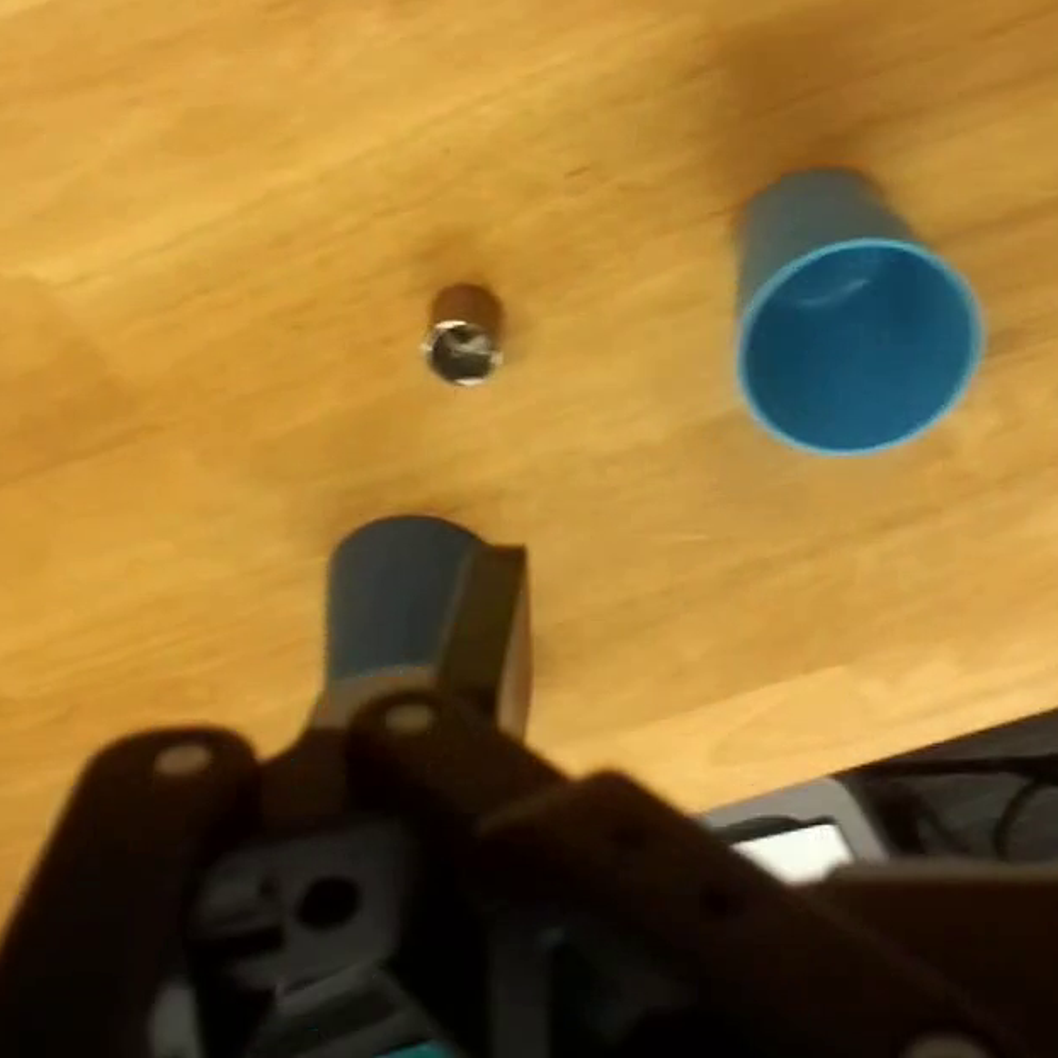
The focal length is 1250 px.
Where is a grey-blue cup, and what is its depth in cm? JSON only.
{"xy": [859, 324], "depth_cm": 44.7}
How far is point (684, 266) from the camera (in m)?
0.462
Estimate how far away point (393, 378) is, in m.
0.484
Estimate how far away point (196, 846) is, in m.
0.095
